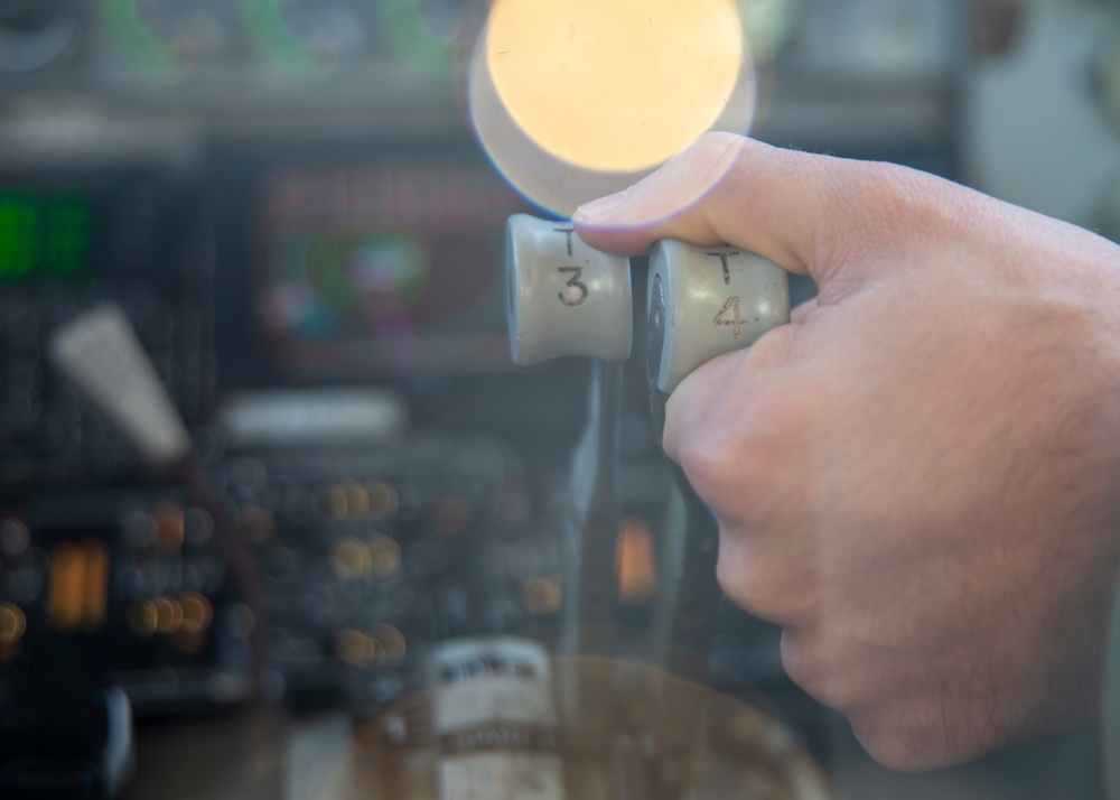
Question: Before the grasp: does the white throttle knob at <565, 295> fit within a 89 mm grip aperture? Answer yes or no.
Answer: yes

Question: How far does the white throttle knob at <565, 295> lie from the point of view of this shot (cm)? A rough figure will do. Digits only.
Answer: 43

